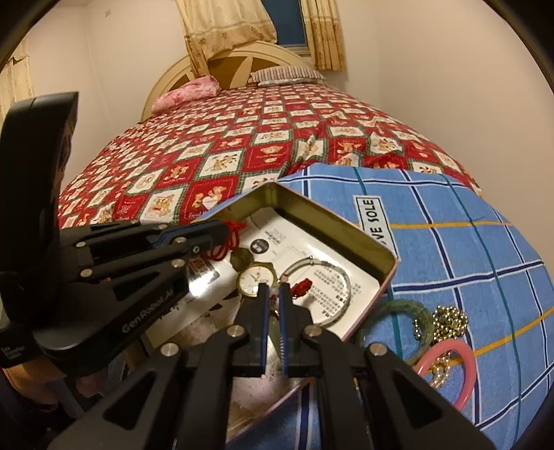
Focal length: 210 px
How far does the camera sit from the watch at <256, 276>?
a: 0.180 meters
b: 0.087 meters
c: 0.126 meters
Answer: a
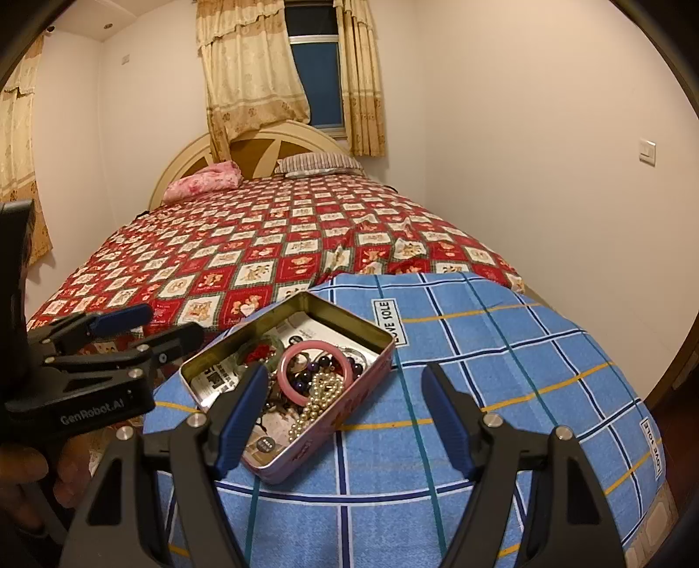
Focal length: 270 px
How far does the camera sit from pixel <198, 151>?
a: 3.294 meters
b: 6.113 meters
c: 1.775 meters
Answer: c
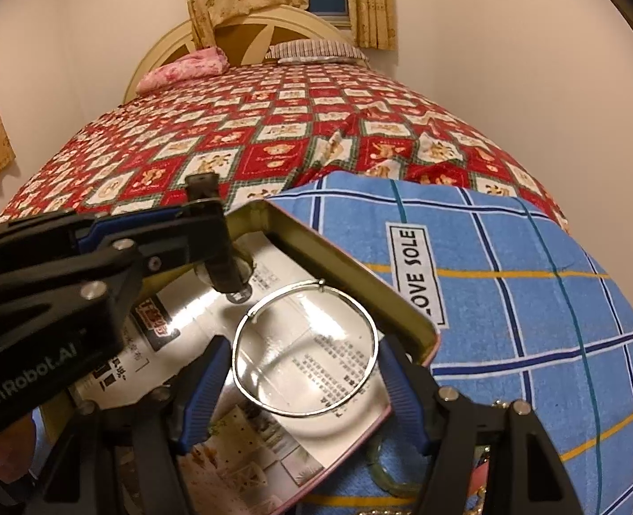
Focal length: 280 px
How far does the camera sit from pixel <398, 247>?
a: 0.099 meters
b: 0.215 meters
c: 0.046 meters
Answer: b
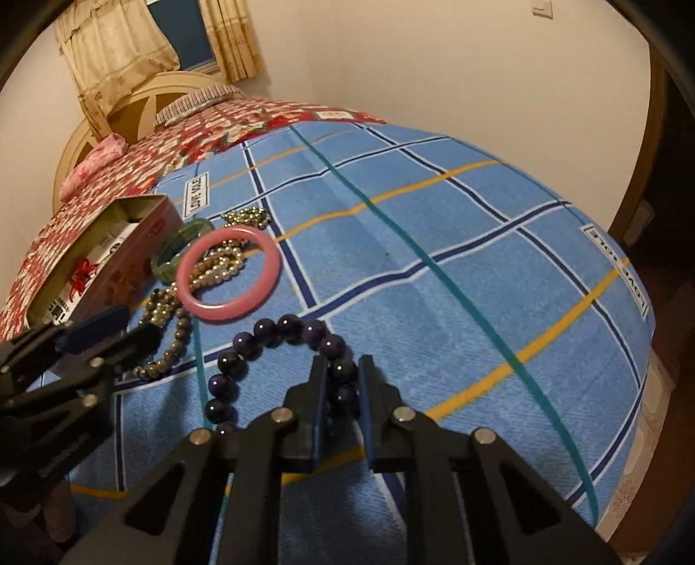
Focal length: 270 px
How far does the camera sit from the open tin at <130, 257>?
a: 0.178 meters
b: 0.111 meters
Answer: a
